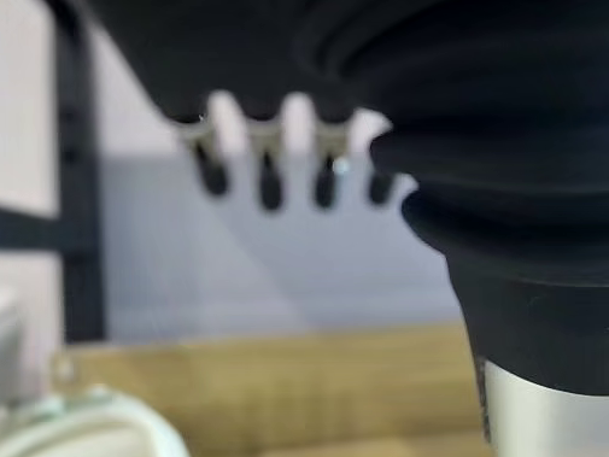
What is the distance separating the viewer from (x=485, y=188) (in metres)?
0.068

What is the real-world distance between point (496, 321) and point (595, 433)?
3.3 cm

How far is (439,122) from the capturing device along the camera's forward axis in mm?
68

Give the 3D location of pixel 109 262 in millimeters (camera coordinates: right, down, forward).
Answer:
(-229, 41, 448)

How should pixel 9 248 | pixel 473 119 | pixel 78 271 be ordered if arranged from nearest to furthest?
pixel 473 119 < pixel 9 248 < pixel 78 271

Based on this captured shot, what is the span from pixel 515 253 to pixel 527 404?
0.145 feet

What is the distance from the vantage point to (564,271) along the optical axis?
0.204 feet

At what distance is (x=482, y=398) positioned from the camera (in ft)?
0.319

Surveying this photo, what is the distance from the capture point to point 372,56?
7.1 cm

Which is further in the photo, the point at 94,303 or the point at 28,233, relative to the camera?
the point at 94,303

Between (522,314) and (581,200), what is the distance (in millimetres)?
28

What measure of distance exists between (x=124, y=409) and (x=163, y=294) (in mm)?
271

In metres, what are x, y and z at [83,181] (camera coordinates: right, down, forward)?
(-0.246, -0.051, 0.437)

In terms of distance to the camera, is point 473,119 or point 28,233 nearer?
point 473,119

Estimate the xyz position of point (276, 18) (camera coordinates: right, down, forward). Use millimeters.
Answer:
(-5, -39, 76)

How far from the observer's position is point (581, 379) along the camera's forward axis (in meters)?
0.076

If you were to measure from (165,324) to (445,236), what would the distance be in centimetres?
42.1

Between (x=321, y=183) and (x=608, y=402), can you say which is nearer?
(x=608, y=402)

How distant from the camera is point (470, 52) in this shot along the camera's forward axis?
5.8 cm

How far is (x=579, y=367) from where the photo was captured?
7.5 cm

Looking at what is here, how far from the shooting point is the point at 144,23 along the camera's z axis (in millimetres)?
82

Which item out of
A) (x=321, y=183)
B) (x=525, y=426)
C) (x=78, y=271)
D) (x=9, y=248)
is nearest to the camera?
(x=525, y=426)

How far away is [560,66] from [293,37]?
1.86 inches
